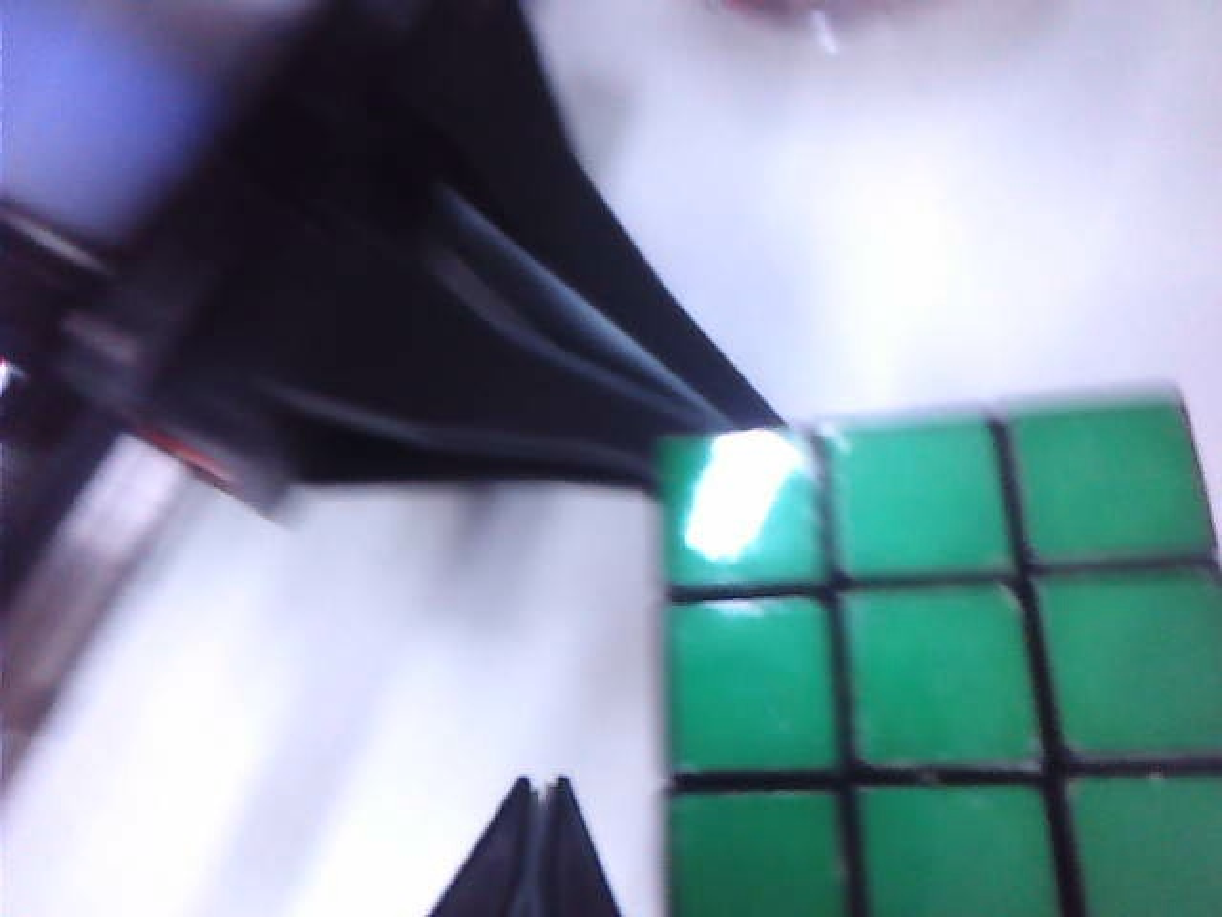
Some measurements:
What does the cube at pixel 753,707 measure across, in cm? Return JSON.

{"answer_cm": 1.7}

